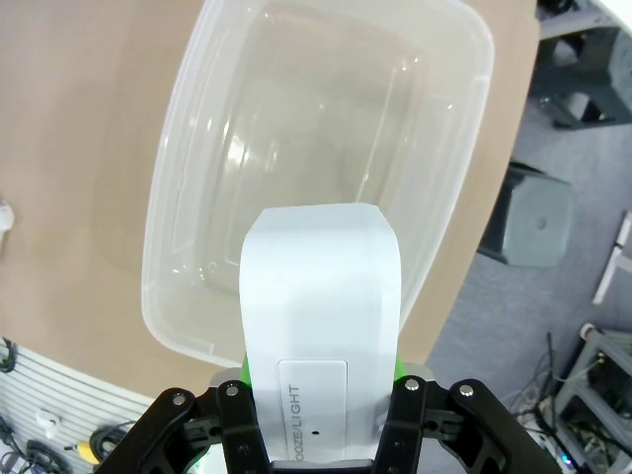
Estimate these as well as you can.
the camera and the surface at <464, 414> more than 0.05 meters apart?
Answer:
yes
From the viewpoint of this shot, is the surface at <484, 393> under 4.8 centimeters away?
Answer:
no
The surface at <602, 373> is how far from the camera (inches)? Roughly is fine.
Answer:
Depth: 55 inches.
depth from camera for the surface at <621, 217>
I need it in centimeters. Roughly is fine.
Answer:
It's about 138 centimeters away.
